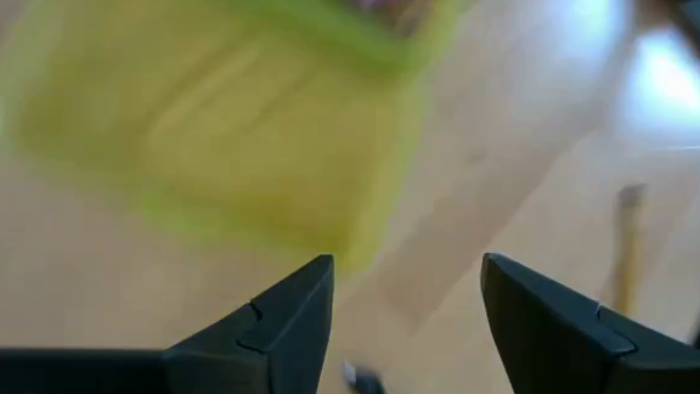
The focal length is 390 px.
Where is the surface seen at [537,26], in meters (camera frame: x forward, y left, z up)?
(0.353, -0.170, 0.155)

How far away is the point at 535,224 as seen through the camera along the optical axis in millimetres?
302

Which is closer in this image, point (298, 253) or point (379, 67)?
point (298, 253)

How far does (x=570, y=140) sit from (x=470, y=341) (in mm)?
194

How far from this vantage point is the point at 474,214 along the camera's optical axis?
0.288 m

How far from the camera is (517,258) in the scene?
29.0 cm

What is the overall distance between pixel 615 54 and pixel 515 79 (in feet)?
0.437

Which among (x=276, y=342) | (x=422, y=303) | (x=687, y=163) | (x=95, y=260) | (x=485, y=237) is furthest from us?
(x=687, y=163)

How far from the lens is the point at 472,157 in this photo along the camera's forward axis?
29.9 centimetres

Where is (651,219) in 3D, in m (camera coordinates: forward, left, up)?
(0.340, -0.269, -0.020)

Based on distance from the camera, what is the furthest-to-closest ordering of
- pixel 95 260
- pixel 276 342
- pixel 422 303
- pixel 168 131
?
1. pixel 422 303
2. pixel 168 131
3. pixel 95 260
4. pixel 276 342

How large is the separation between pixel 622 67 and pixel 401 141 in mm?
260

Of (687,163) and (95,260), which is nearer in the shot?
(95,260)

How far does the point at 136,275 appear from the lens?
21.5 centimetres

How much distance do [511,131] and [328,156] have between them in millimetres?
155

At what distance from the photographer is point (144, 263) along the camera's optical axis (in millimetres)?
217

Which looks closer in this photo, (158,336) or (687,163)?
(158,336)

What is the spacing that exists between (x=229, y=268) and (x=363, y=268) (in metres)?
0.083

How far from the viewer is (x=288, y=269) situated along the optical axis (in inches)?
9.44

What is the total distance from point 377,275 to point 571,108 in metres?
0.236

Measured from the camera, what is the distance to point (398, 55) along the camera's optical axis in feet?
0.975

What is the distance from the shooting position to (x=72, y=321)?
7.93 inches

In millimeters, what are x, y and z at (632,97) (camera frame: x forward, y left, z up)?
(369, -271, 95)
